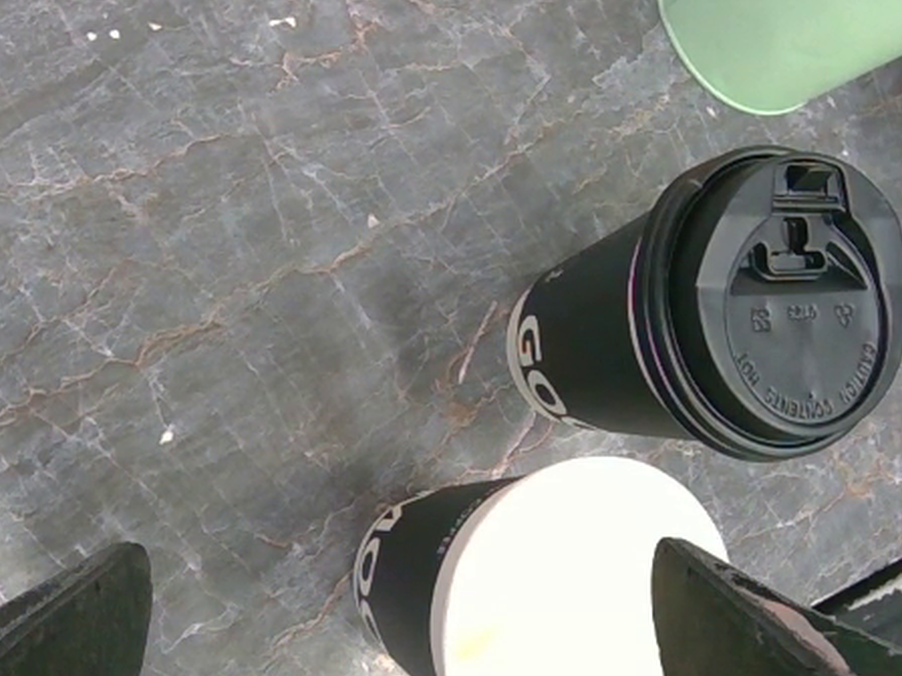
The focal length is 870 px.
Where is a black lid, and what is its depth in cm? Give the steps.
Position in the image: (782, 274)
Edge pixels: (755, 159), (815, 449)
Size in pixels = sqrt((815 - 755)**2 + (449 - 159)**2) = 296 px
Actual size ~ 8.2 cm
Depth = focal length * actual size / size in pixels = 870 * 8.2 / 296 = 24.1 cm
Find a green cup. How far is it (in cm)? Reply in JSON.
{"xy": [776, 29], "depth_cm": 33.2}
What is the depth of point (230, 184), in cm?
29.7
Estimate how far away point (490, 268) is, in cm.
33.4
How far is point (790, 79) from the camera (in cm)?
35.6
